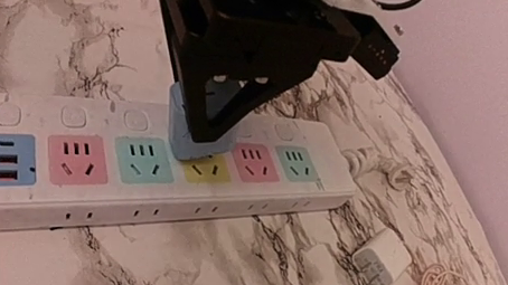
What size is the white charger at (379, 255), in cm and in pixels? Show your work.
Actual size ≈ 4.0 cm
Endpoints: (368, 241), (397, 277)
Size in the image = √((397 - 368)² + (277 - 241)²) = 46 px
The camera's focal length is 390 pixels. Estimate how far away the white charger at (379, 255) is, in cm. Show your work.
Depth = focal length · actual size / size in the image = 390 · 4.0 / 46 = 33.9 cm
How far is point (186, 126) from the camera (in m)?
0.216
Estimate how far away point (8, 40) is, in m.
0.229
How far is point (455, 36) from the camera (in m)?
0.567
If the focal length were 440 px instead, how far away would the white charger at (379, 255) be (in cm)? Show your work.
Depth = focal length · actual size / size in the image = 440 · 4.0 / 46 = 38.3 cm
